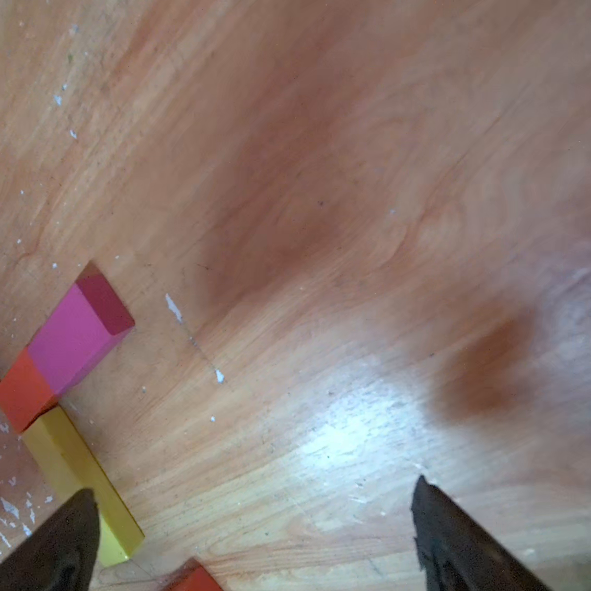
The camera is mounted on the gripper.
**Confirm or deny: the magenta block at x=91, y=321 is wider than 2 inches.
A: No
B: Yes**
A

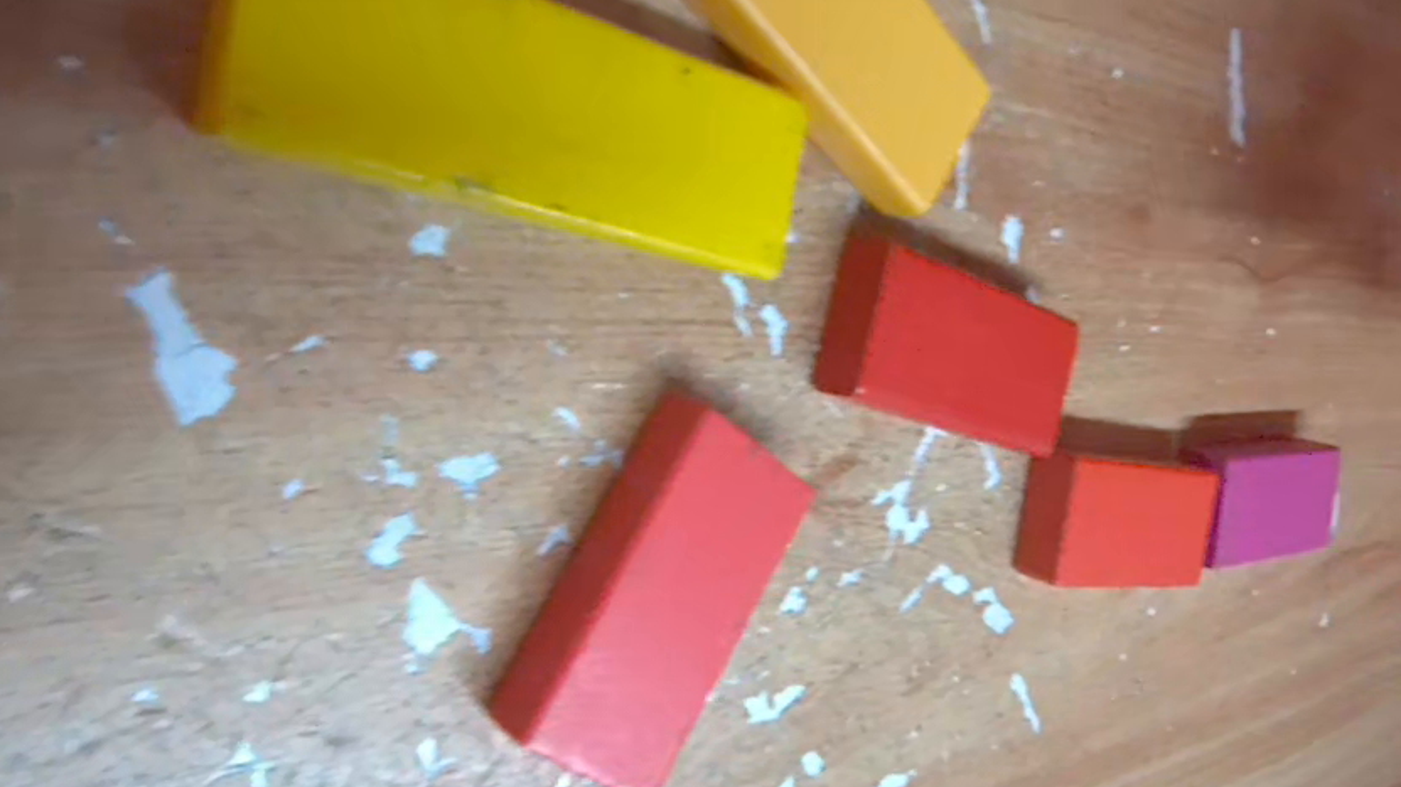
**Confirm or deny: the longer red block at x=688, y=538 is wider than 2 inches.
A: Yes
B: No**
B

